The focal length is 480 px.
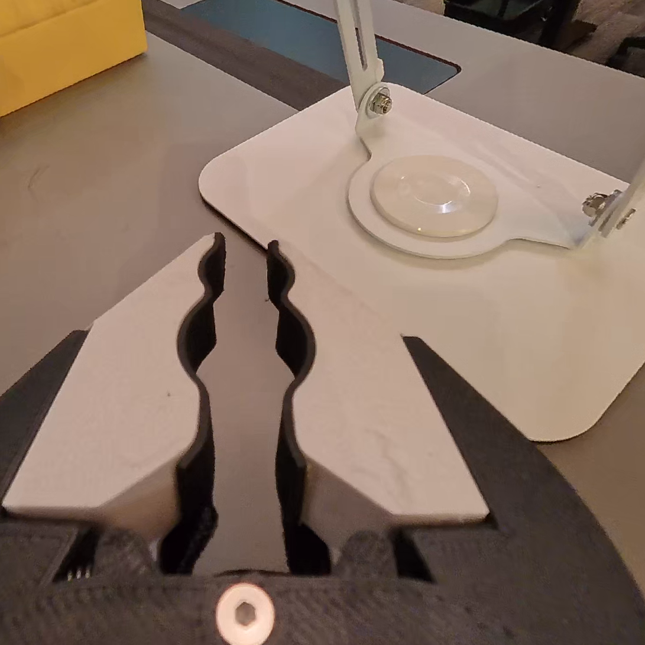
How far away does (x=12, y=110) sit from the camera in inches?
11.87

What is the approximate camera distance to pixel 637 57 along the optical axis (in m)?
1.75

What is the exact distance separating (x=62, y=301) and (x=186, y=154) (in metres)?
0.13

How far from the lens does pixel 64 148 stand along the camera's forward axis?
0.28 metres

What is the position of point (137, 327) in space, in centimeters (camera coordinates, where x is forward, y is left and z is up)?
(9.1, 3.8, -0.1)

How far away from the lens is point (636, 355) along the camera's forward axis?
0.706ft

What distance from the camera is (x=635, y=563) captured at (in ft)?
0.57

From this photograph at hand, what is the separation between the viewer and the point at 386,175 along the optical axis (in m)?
0.26

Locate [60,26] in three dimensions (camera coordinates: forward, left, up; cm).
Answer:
(29.0, 18.4, 20.6)

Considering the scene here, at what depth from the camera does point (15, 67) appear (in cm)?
28.4

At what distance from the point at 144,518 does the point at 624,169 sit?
31.3cm

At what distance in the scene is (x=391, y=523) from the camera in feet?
0.22

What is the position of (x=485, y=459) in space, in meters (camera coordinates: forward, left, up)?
(0.078, -0.023, -0.020)

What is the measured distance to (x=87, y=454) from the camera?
0.220 feet
